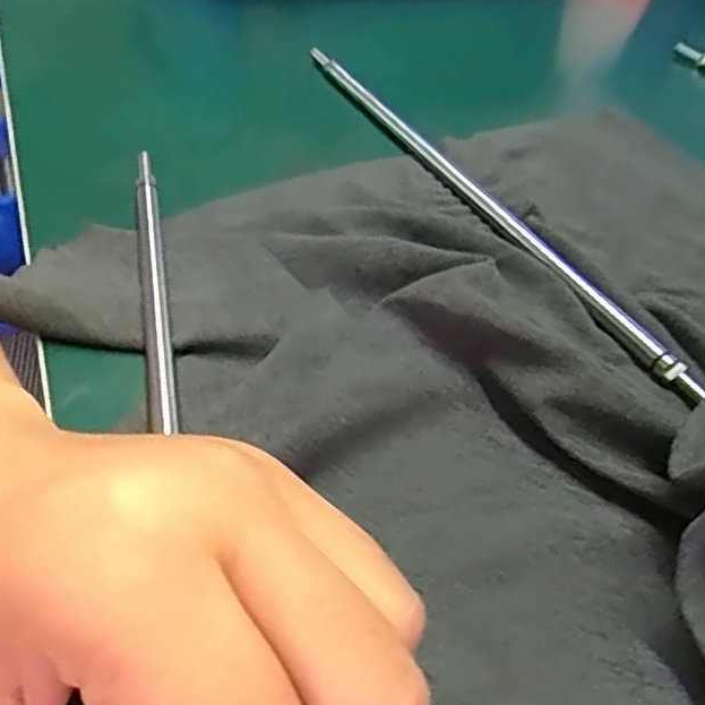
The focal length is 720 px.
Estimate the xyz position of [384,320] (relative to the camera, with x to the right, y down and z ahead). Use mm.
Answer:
(9, -9, 211)

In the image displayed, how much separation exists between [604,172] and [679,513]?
0.17m

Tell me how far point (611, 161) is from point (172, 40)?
0.35 metres

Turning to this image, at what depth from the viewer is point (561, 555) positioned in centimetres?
16.8

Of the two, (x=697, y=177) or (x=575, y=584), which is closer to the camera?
(x=575, y=584)

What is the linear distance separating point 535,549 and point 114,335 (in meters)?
0.13

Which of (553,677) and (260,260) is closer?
(553,677)

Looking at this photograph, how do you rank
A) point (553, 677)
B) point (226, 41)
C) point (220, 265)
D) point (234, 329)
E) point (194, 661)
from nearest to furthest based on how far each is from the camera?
1. point (194, 661)
2. point (553, 677)
3. point (234, 329)
4. point (220, 265)
5. point (226, 41)

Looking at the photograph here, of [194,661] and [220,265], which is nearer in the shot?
[194,661]

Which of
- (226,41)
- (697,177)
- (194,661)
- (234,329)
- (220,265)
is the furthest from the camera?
(226,41)

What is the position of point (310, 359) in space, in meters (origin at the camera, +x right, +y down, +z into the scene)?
(-0.011, 0.002, 0.201)

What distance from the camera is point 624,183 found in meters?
0.29

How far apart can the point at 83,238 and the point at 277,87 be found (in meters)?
0.22

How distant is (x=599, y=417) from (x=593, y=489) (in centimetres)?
1.9

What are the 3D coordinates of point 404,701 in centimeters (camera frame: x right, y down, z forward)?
(0.7, 4.9, 10.2)

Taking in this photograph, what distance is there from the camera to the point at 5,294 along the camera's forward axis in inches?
8.23

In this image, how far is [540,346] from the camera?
0.19 meters

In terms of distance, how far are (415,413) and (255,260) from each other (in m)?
0.08

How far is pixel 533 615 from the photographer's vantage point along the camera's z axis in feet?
0.52

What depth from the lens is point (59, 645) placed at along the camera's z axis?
3.74 inches

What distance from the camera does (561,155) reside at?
0.31 metres

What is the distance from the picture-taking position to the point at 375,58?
465mm

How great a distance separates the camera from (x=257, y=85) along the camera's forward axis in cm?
43.8
